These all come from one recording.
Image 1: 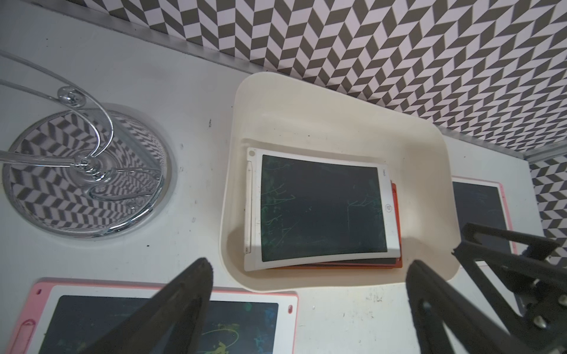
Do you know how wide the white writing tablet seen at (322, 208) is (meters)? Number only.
0.174
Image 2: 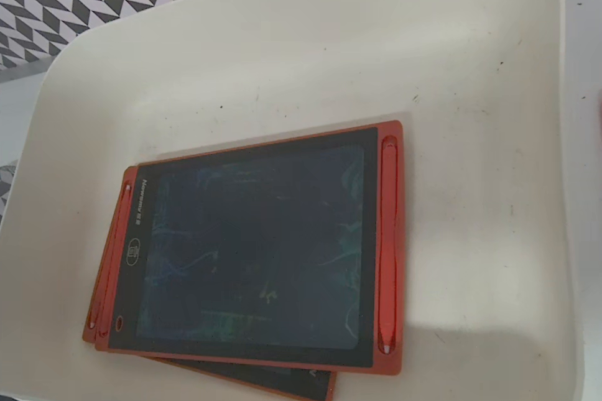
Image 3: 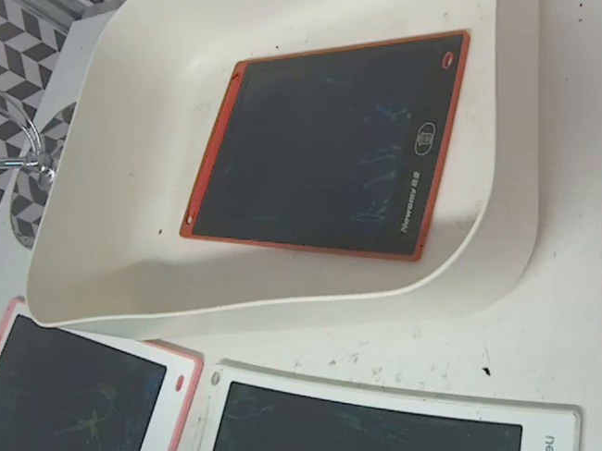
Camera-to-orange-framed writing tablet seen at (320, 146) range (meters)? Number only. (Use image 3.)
0.434
